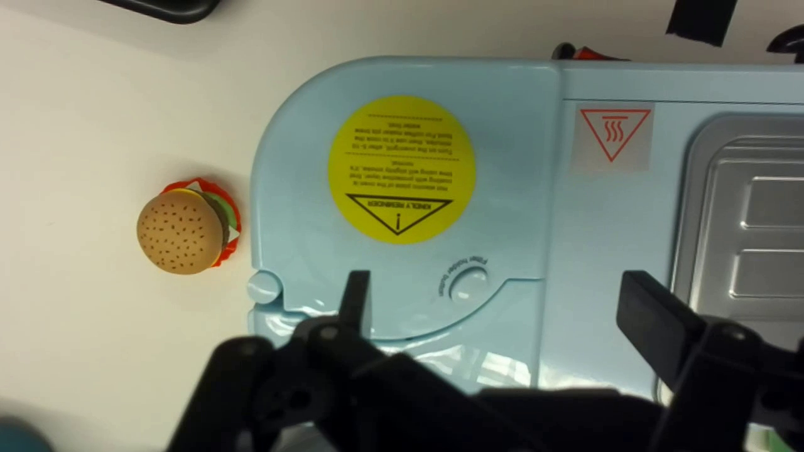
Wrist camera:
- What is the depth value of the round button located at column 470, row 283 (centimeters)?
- Looks like 21 centimeters.
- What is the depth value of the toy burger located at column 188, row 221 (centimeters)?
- Looks like 36 centimeters.
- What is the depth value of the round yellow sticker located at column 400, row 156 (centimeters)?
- Looks like 20 centimeters.
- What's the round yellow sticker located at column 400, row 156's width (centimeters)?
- Around 6 centimeters, I'd say.
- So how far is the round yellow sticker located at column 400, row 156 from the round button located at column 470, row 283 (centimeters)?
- Somewhere around 7 centimeters.
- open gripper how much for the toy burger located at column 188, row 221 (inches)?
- Probably around 3 inches.
